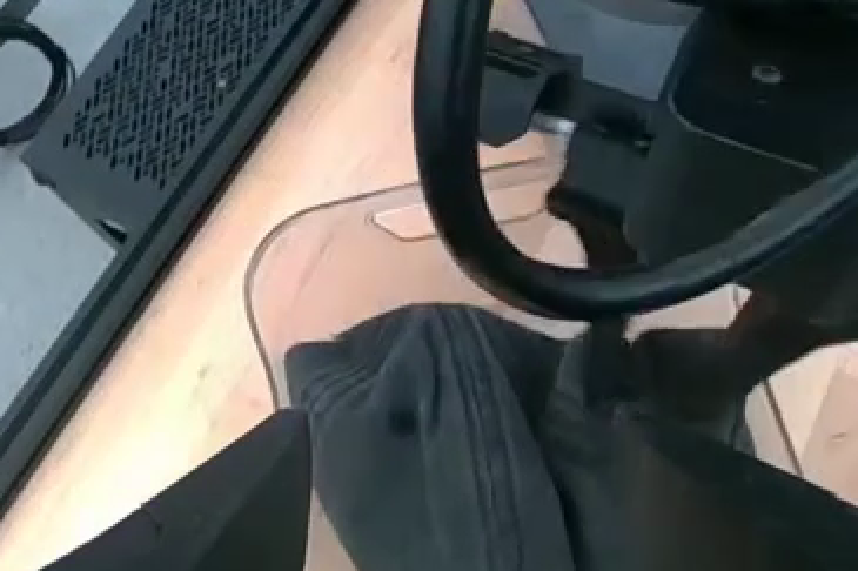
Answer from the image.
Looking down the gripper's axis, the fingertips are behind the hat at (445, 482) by 121 mm.
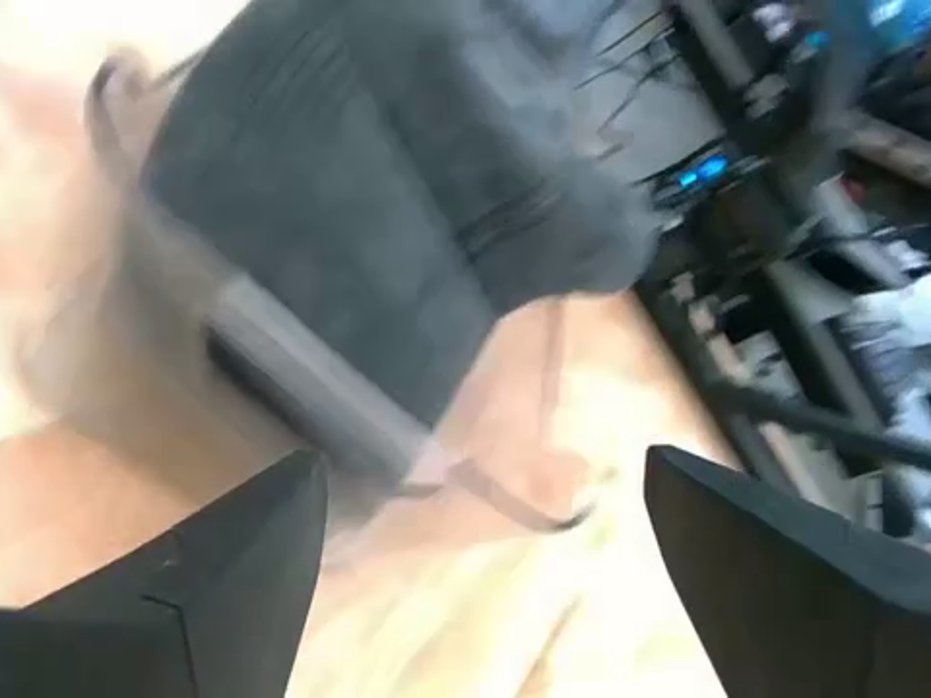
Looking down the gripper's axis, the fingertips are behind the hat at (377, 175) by 96 mm.
